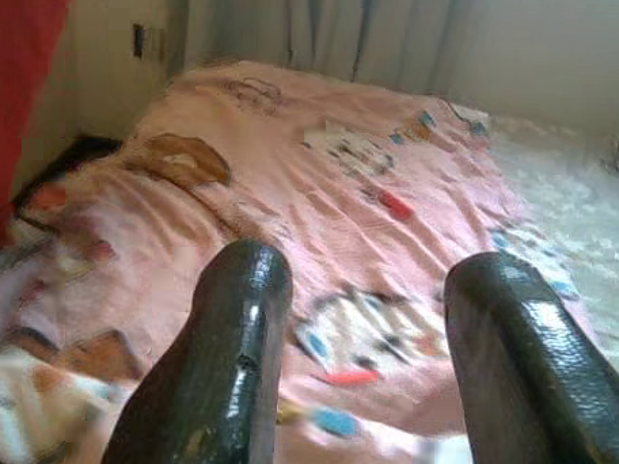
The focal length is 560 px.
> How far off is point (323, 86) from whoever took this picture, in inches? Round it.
50in.
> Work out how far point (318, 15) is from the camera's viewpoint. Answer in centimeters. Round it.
136cm.
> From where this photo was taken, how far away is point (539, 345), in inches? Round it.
3in.
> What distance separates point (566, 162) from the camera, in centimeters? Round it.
124cm.
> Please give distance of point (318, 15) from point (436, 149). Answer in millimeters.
503mm.
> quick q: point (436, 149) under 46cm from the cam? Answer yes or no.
No.
